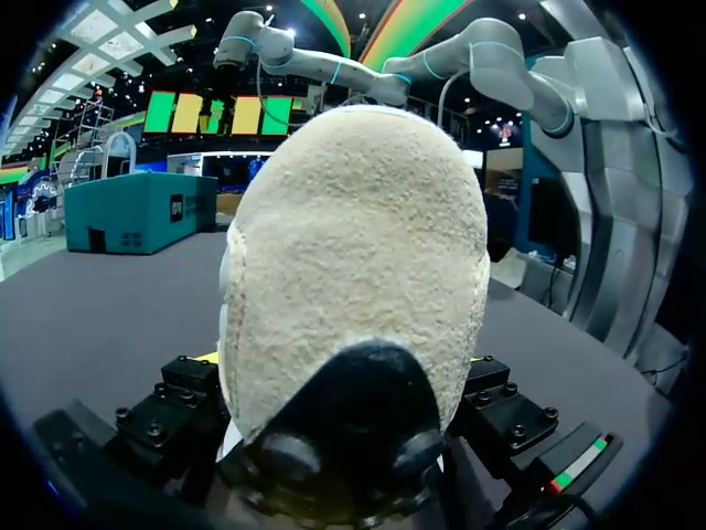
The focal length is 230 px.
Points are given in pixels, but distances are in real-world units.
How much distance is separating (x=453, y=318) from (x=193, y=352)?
0.16 meters

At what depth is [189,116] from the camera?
332.2 centimetres

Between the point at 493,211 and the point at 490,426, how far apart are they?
3.78 m

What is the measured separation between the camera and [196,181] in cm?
44.6

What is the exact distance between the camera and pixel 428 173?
0.05 metres

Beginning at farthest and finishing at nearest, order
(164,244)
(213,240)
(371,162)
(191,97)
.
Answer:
(191,97) → (213,240) → (164,244) → (371,162)

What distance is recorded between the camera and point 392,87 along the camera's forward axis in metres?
0.55

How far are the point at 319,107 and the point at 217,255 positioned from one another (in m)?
2.26

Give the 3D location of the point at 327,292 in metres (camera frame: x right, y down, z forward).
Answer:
(-0.004, 0.006, 0.046)

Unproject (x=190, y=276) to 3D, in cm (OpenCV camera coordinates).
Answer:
(-19.3, 1.5, 24.4)

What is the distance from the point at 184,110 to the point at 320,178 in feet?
18.50

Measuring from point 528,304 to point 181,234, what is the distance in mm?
646

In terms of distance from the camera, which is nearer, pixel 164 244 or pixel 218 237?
pixel 164 244

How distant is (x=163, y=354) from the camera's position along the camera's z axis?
0.11m

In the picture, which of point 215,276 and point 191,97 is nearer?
point 215,276

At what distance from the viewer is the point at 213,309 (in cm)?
18.3

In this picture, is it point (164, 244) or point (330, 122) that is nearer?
point (330, 122)

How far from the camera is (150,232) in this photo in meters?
0.29

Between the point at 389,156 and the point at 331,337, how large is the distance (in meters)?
0.04

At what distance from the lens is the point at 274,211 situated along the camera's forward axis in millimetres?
49

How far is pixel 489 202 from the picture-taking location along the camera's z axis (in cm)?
304.6

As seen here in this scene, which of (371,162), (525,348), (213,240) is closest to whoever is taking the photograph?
(371,162)

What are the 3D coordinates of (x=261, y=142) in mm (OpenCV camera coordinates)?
(-1666, -2423, 4013)
